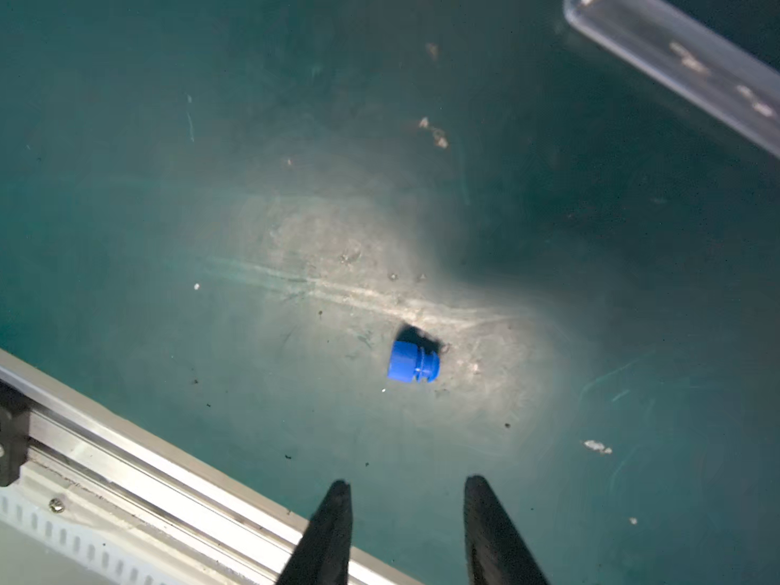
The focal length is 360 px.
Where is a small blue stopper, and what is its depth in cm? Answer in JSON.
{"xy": [412, 365], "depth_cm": 14.6}
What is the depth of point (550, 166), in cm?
12.5
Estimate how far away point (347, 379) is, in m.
0.166
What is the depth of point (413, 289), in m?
0.147
